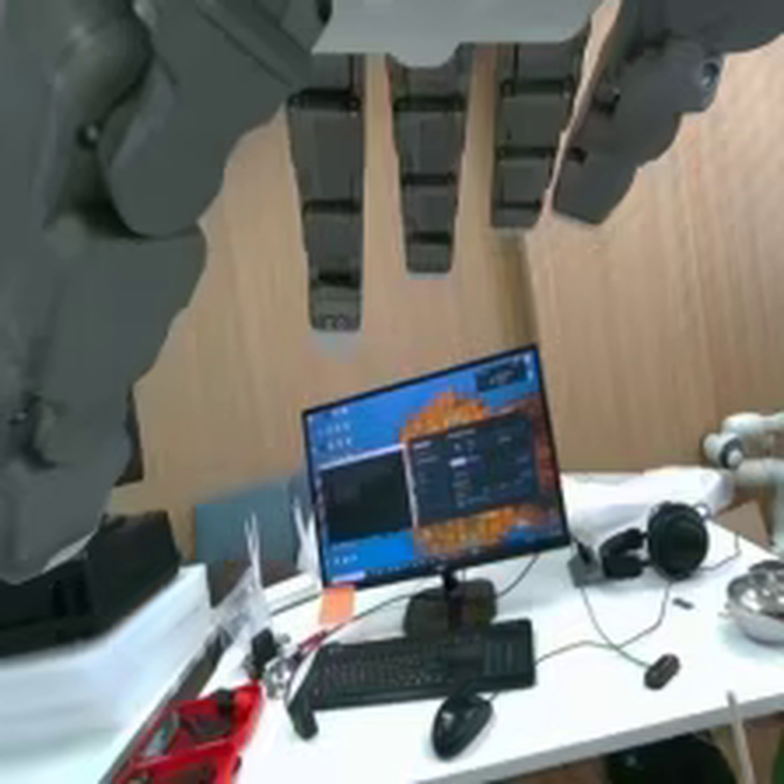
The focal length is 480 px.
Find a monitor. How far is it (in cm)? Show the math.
Position in the image: (456, 470)
Edge pixels: (314, 490), (556, 448)
Size in pixels = sqrt((556 - 314)^2 + (490 - 448)^2) = 246 px
Real size ≈ 54.7 cm
Depth = focal length * real size / size in pixels = 480 * 54.7 / 246 = 106.7 cm
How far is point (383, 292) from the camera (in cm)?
278.4
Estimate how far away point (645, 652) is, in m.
0.786
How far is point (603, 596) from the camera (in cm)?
97.3
